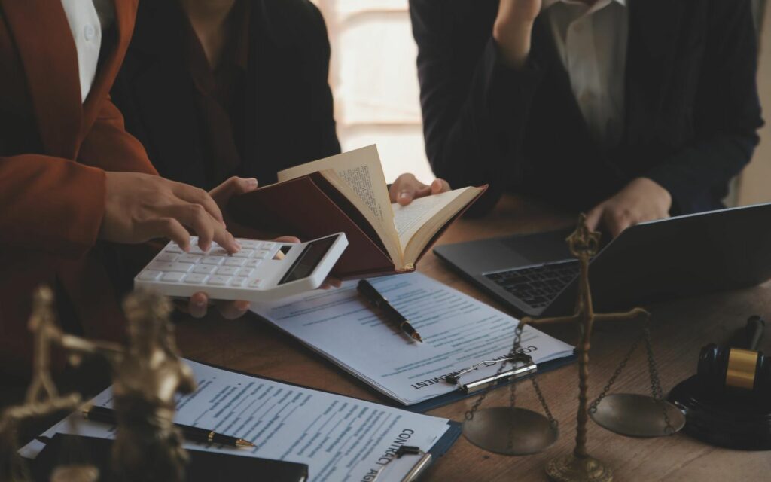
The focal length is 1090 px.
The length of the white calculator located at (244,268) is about 173 millimeters.
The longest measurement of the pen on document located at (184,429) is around 134 millimeters.
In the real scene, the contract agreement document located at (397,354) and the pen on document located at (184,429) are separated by 222 millimeters, point to point.
